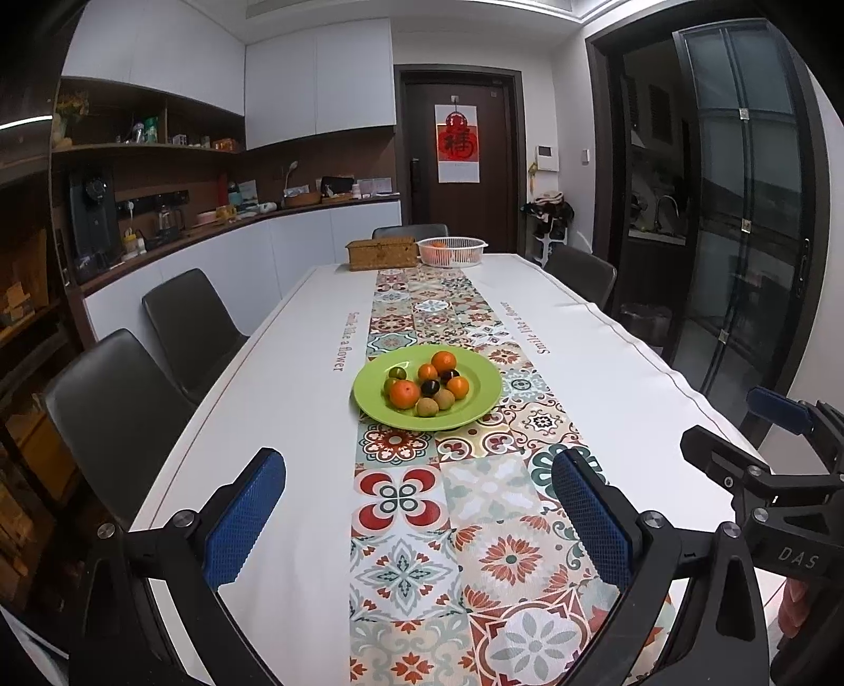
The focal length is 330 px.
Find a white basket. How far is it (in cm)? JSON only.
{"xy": [452, 251], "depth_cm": 109.9}
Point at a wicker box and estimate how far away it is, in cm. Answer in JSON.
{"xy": [381, 254], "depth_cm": 114.9}
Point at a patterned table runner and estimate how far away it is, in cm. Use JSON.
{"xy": [423, 529], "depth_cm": 29.0}
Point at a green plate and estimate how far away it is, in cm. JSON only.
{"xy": [478, 405], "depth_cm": 43.3}
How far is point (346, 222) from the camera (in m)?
1.954
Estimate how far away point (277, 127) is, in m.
1.561
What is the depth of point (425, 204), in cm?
236.8
